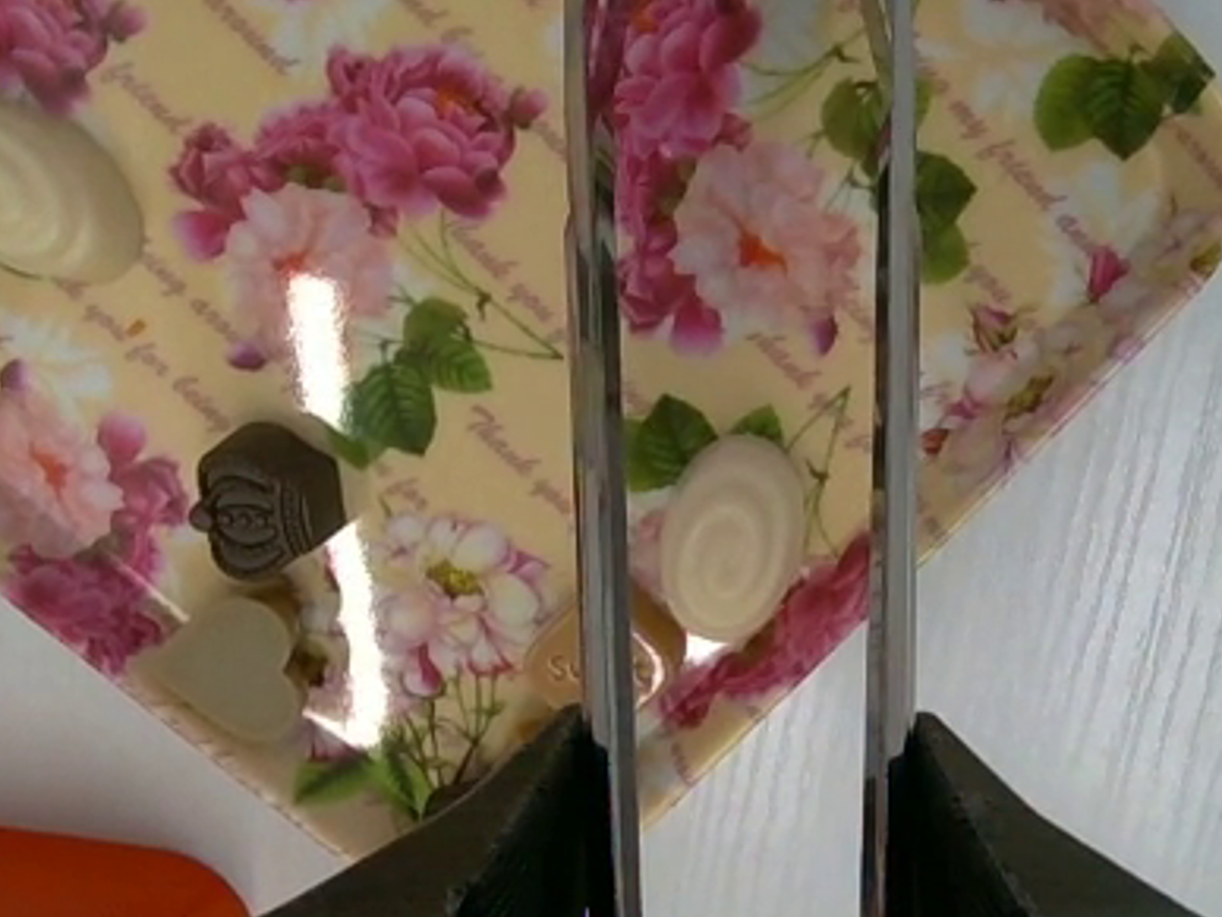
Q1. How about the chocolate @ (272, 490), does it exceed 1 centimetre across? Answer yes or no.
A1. Yes

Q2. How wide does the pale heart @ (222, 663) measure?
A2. 2.7 centimetres

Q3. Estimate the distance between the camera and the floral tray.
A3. 20.5 centimetres

